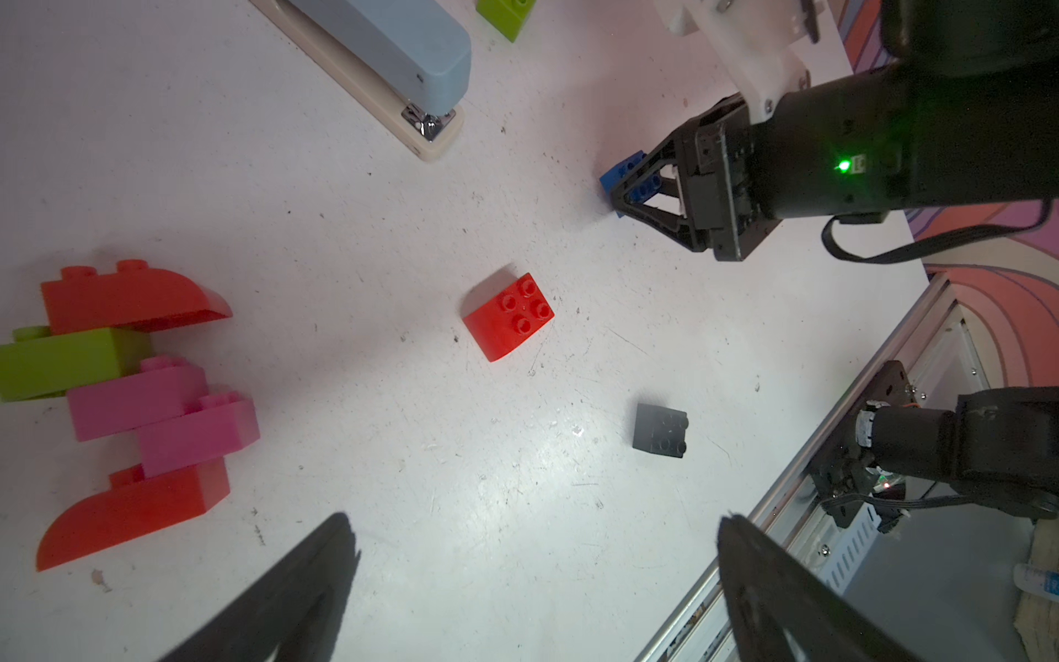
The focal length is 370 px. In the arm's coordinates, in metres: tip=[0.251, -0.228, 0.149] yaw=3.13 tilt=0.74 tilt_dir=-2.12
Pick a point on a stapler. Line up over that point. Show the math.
Stapler: at (391, 49)
Where the gripper would land: (433, 451)
Error right in the image ≈ -0.037 m
Error up in the image ≈ 0.181 m
Image right, in the arm's axes = (cos(yaw), sin(yaw)) = (cos(3.13), sin(3.13)) = (-1.000, 0.012)
Image up, in the arm's axes = (-sin(yaw), cos(yaw)) = (-0.012, -1.000)
Move = error right · image right + error up · image up = -0.037 · (-1.000, 0.012) + 0.181 · (-0.012, -1.000) = (0.035, -0.181) m
Goal = tip + move = (0.251, -0.228) + (0.035, -0.181) = (0.286, -0.409) m
Length of the move = √(0.035² + (-0.181)²) = 0.184 m
Lined up before moving (within 0.02 m)? 0.184 ≥ 0.02, so no
